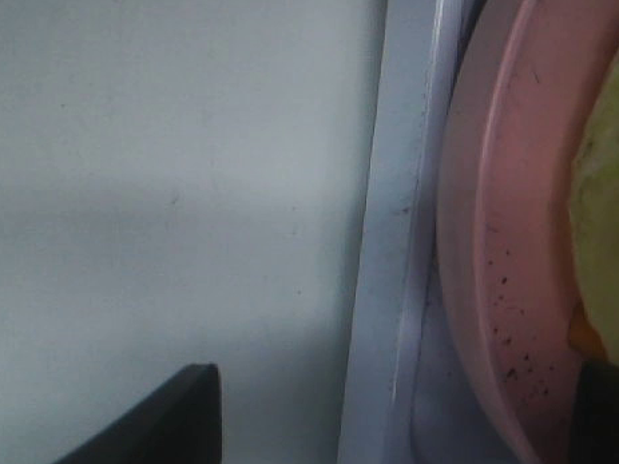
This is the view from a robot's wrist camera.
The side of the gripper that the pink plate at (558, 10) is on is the right.
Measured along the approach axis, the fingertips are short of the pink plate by 8.8 cm.
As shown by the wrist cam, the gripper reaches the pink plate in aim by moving up.
